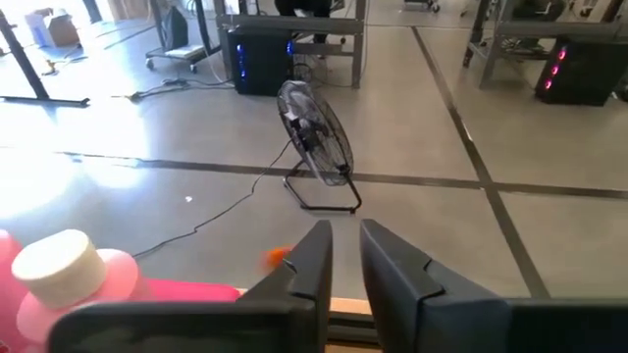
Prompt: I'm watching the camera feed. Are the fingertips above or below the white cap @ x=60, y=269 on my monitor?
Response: above

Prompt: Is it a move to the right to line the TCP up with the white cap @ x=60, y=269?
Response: no

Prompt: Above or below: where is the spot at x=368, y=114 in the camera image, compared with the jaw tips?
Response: above

